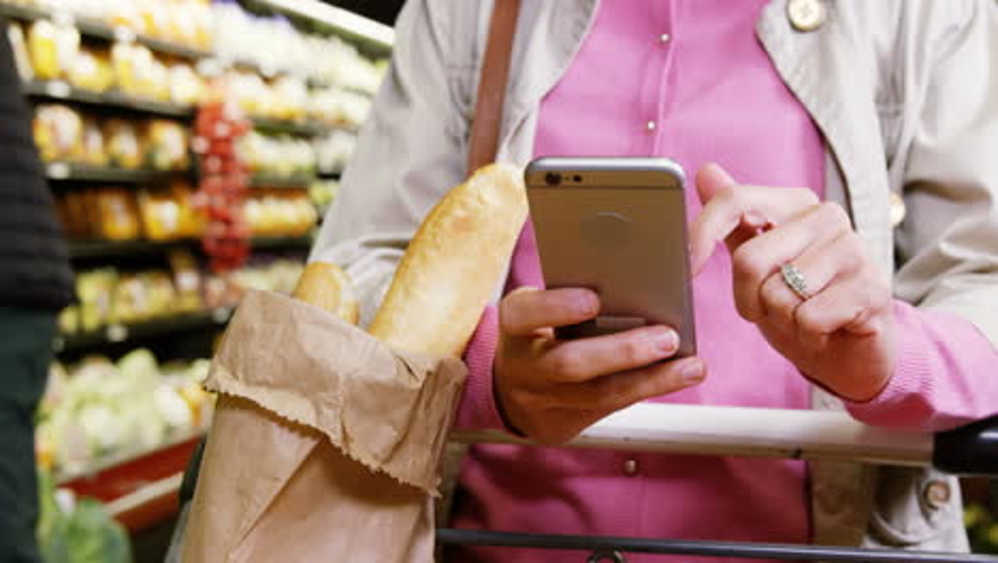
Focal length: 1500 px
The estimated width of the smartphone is 71 mm.
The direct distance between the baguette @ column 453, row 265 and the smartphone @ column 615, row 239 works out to 119 mm.
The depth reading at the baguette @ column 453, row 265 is 755 mm.
